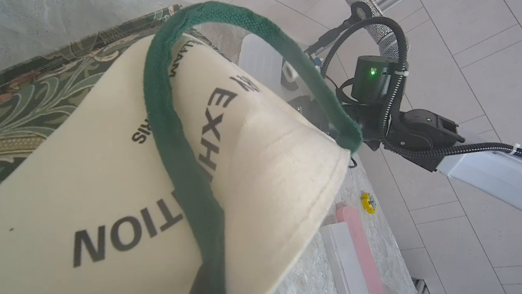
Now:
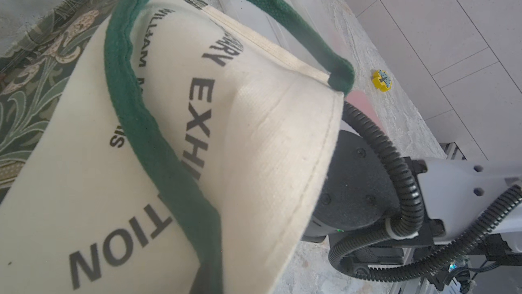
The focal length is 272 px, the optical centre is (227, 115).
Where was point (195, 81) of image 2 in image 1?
moved
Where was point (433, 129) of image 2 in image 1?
[407, 261]
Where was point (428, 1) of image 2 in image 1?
hidden
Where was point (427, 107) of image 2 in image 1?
[402, 239]
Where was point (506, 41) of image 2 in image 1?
[472, 199]
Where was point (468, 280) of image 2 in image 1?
out of view
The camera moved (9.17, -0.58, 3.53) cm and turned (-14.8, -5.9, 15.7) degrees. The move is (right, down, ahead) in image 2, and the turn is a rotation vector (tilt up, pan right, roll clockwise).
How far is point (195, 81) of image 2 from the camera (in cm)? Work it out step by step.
Same point in image 1: it moved, so can't triangulate
Depth ≈ 11.5 cm
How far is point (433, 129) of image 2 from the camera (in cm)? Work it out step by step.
Same point in image 1: (407, 261)
Lens distortion: small, but non-square pixels can throw off triangulation
Depth ≈ 73.9 cm
